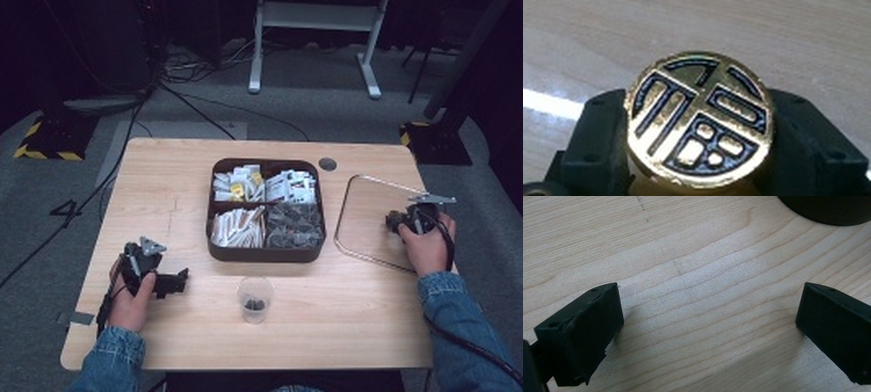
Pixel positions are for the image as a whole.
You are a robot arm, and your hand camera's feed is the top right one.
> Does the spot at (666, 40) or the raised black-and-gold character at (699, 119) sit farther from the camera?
the spot at (666, 40)
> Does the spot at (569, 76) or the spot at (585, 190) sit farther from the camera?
the spot at (569, 76)
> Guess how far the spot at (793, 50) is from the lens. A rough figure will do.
14 centimetres
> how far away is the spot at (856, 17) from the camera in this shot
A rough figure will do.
15 centimetres
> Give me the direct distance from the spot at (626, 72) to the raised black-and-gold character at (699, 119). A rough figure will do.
5 centimetres
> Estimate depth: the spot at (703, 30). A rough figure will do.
14 centimetres
